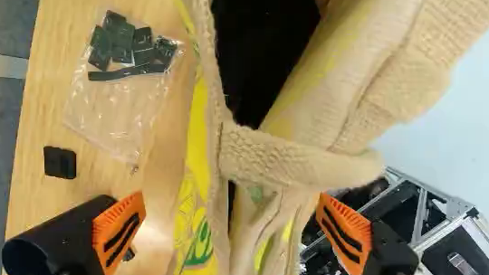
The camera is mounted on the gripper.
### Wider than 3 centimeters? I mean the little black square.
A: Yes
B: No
A

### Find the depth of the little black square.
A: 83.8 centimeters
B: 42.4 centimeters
B

